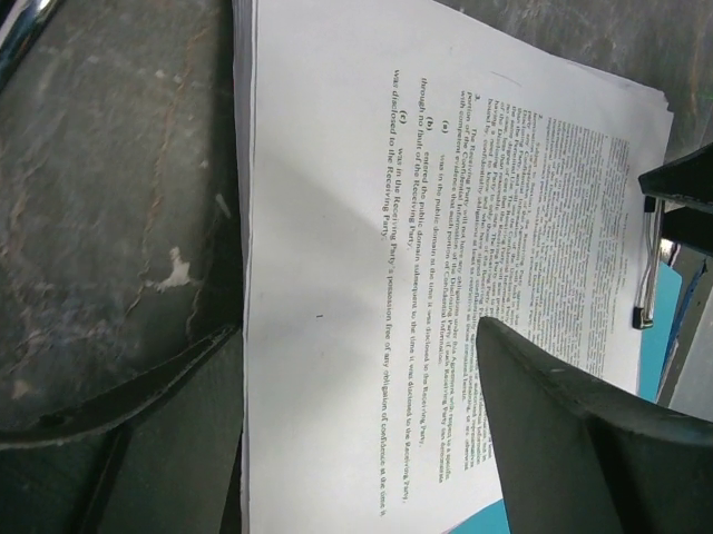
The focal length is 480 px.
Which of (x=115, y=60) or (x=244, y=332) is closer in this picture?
(x=115, y=60)

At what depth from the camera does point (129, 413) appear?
0.08 m

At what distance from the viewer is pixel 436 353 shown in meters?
0.19

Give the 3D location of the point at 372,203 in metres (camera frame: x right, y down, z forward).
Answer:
(0.006, -0.022, 0.162)

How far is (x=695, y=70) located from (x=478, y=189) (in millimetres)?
266

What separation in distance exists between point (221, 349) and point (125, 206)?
46 mm

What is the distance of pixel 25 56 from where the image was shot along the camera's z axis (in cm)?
10.3

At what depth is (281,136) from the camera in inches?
5.62

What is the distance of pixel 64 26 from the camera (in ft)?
0.36

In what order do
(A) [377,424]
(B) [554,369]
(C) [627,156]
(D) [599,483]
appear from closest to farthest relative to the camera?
1. (D) [599,483]
2. (B) [554,369]
3. (A) [377,424]
4. (C) [627,156]

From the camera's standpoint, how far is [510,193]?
8.24 inches

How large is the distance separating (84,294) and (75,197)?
24 mm

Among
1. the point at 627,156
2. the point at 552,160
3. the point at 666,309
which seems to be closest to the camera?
the point at 552,160

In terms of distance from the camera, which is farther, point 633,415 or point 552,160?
point 552,160

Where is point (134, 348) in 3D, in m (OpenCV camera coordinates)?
(-0.061, 0.023, 0.134)

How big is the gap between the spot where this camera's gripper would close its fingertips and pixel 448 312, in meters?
0.06

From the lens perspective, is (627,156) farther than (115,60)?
Yes

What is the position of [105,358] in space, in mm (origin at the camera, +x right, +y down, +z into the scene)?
(-67, 25, 130)

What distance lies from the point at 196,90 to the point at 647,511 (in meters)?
0.13

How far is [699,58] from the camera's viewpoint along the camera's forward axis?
0.34m

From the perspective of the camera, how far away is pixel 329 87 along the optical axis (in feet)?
0.49

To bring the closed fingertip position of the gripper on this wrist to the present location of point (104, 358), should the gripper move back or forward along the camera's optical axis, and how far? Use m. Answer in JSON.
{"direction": "back", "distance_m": 0.019}

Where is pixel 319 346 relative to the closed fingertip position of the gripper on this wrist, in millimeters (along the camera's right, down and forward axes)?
(-15, 7, 11)

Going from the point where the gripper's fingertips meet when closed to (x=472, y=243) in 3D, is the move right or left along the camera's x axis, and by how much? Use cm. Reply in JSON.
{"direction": "right", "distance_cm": 4.5}

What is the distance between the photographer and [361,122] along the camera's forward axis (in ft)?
0.51

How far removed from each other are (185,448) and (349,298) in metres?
0.08

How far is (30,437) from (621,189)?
30.3cm
